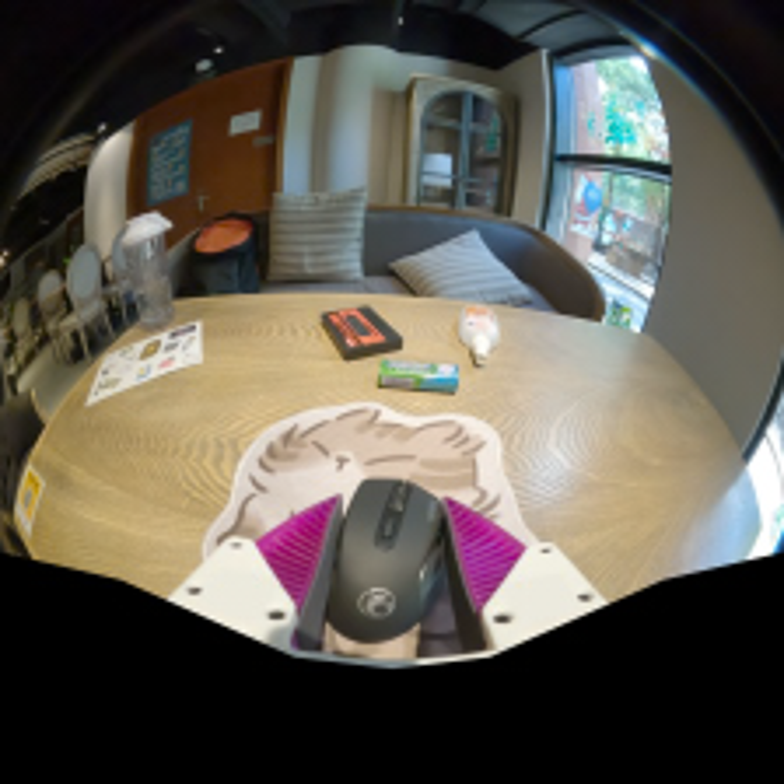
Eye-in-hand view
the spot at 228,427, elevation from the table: 0.000 m
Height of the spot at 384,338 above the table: 0.015 m
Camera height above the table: 0.205 m
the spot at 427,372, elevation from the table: 0.019 m
